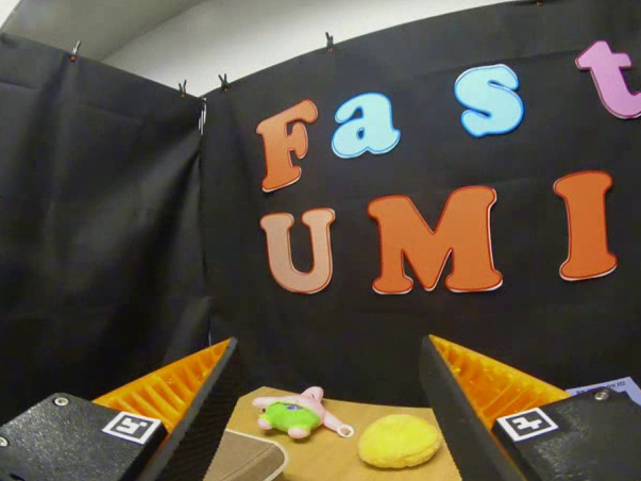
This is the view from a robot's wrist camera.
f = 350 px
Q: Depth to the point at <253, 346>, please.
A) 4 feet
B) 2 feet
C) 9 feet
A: A
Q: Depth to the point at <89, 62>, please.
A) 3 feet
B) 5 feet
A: A
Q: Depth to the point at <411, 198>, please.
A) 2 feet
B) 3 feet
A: B
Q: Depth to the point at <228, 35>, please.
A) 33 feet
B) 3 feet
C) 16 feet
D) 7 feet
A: D
